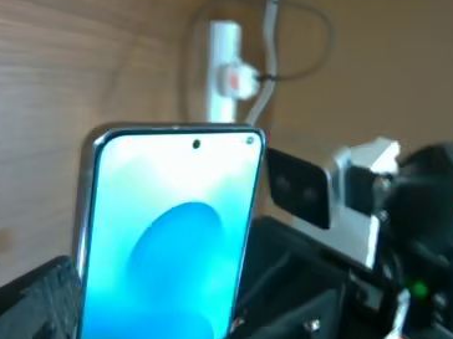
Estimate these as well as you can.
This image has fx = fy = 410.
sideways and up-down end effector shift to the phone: left 3.0 cm, up 0.7 cm
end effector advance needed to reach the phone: 3.4 cm
